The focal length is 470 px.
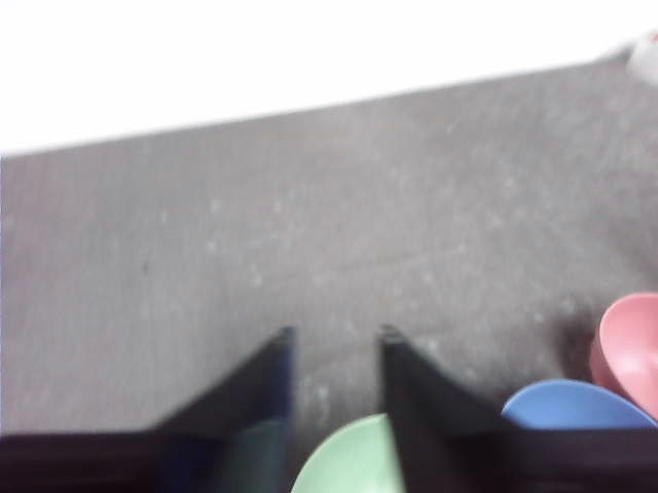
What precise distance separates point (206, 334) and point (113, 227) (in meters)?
0.218

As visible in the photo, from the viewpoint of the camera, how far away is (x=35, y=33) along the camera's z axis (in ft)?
1.987

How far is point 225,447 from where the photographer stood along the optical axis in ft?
0.245

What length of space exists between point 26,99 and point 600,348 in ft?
2.533

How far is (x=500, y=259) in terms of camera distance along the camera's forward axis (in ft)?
1.921

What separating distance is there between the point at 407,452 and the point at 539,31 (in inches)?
38.69

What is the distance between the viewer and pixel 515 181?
27.57 inches

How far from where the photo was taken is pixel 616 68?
3.196 ft

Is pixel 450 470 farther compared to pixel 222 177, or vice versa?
pixel 222 177

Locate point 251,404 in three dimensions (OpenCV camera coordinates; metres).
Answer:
(-0.016, 0.030, 0.088)

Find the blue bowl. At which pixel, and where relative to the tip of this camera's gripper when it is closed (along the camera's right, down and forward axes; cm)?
[575,406], offset (20.8, 11.2, 27.6)

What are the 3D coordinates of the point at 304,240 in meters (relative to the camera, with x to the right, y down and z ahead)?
(-0.041, -0.008, 0.596)

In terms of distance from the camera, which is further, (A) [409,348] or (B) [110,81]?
(B) [110,81]

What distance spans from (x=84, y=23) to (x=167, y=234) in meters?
0.304

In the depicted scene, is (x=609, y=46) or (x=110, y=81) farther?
(x=609, y=46)

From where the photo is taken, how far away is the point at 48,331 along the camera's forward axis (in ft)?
1.606

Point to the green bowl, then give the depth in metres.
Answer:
(351, 463), 0.371 metres

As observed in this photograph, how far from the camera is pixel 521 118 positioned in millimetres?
824

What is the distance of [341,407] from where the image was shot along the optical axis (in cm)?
44.3
